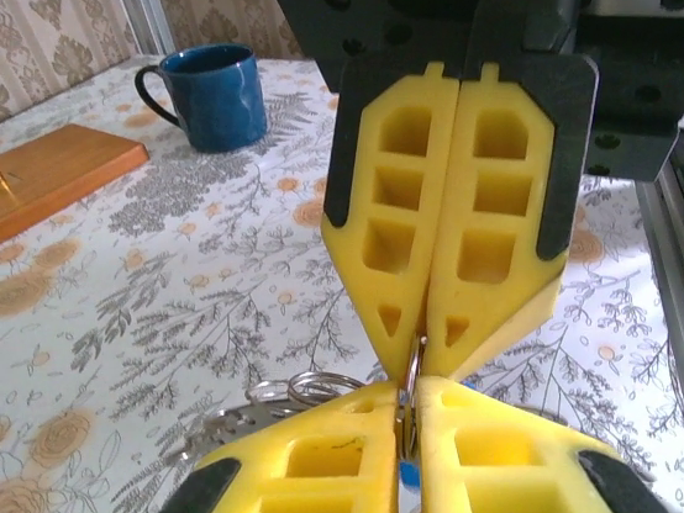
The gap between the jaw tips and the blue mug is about 41.3 centimetres.
